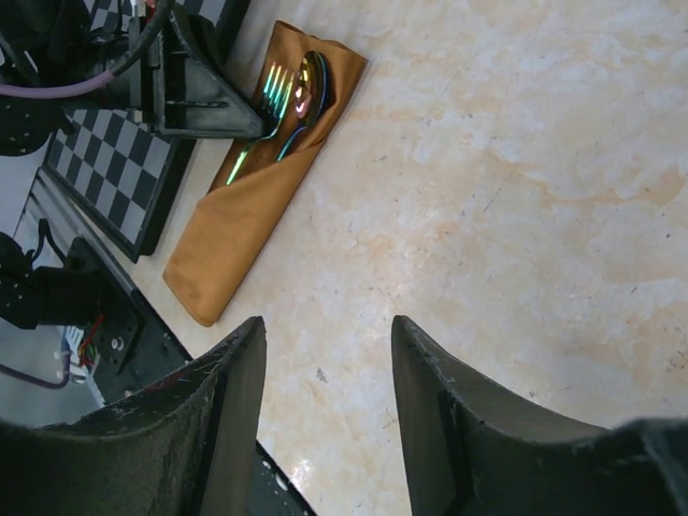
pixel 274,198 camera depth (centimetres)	36.0
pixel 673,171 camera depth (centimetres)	21.8
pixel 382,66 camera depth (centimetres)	33.2
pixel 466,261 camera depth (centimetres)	27.4
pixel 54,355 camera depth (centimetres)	56.8
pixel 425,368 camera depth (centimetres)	9.9
